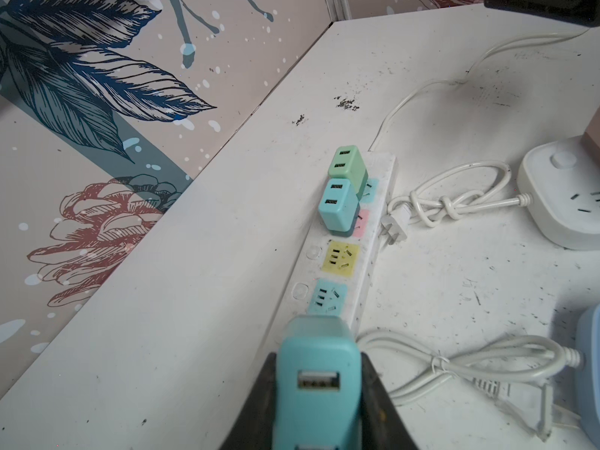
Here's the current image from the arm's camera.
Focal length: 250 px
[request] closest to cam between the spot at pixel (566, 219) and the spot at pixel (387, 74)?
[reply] The spot at pixel (566, 219)
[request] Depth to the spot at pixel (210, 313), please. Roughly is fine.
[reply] Approx. 34 cm
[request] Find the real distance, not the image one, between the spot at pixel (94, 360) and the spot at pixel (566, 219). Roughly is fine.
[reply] Approx. 57 cm
